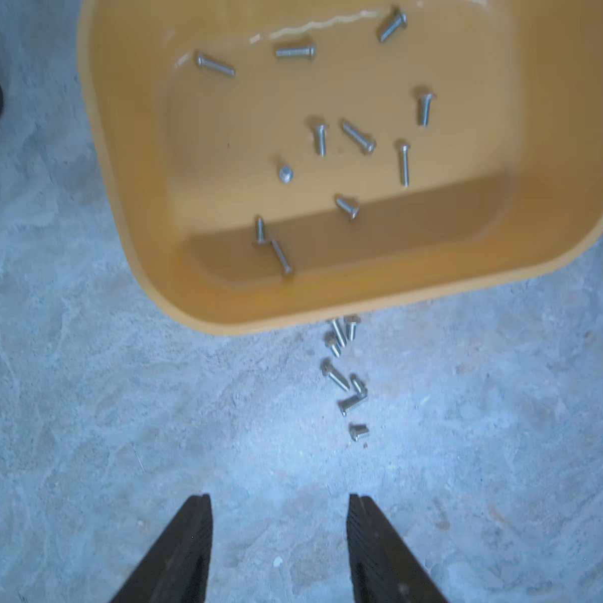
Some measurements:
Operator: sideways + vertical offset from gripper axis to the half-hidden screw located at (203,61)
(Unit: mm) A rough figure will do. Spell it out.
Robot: Left by forty-seven millimetres, then up by one hundred twenty millimetres
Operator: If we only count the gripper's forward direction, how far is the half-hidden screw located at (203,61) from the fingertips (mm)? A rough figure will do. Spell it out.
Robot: One hundred seventy millimetres
